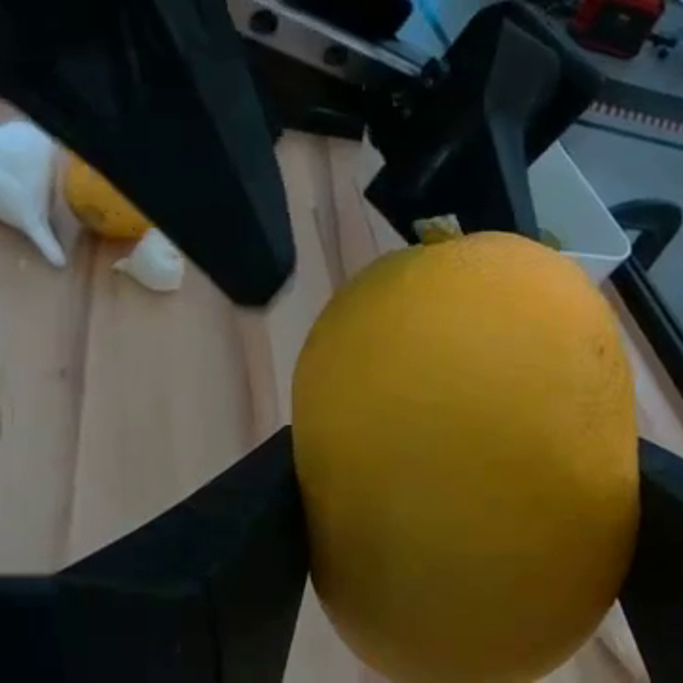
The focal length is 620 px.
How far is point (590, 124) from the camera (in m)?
2.982
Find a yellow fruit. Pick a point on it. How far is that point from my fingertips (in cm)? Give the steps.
Where the fingertips would meet: pixel (459, 451), depth ~ 10.9 cm
Yellow fruit: pixel (465, 429), depth ~ 7.4 cm
Forward = object depth - fingertip depth = 7.4 - 10.9 = -3.5 cm
Right of the fingertips ~ -0.3 cm
Down from the fingertips ~ -0.8 cm
Straight-line distance = sqrt(forward**2 + right**2 + down**2) = sqrt((-3.5)**2 + (-0.3)**2 + (-0.8)**2) = 3.6 cm
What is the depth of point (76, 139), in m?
0.105
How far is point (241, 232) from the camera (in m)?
0.087
